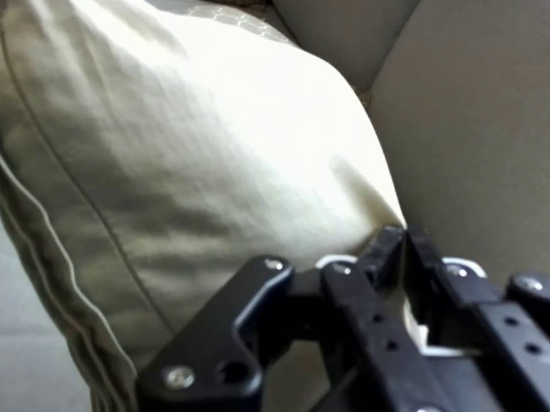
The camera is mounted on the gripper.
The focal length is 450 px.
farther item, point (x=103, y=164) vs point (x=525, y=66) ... Point (x=525, y=66).
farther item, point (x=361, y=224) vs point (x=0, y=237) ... Point (x=0, y=237).
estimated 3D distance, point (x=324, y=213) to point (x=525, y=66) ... 18.3 in.
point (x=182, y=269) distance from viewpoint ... 5.4 in.
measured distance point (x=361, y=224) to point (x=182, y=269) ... 2.4 in.
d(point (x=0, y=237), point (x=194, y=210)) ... 21.7 in.
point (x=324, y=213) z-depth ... 5.9 in.
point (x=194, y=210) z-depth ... 5.5 in.
